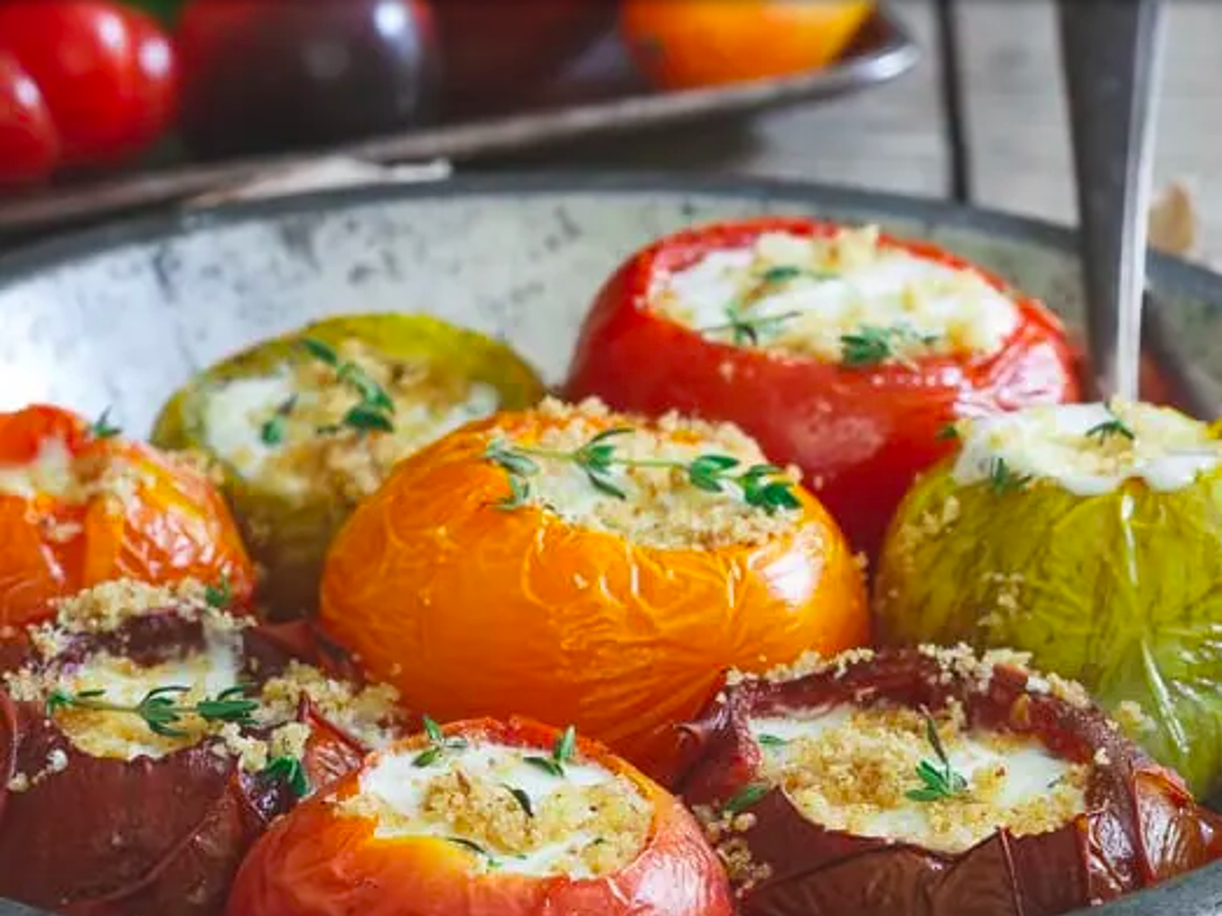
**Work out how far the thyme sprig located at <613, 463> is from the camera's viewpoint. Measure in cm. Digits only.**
49.5

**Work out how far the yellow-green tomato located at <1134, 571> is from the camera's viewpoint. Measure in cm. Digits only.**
49.2

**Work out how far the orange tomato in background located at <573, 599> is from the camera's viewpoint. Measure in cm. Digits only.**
47.9

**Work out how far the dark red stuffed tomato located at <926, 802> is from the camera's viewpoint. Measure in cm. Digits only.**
45.2

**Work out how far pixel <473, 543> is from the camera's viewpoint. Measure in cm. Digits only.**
48.4

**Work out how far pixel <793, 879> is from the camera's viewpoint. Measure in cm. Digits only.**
44.8

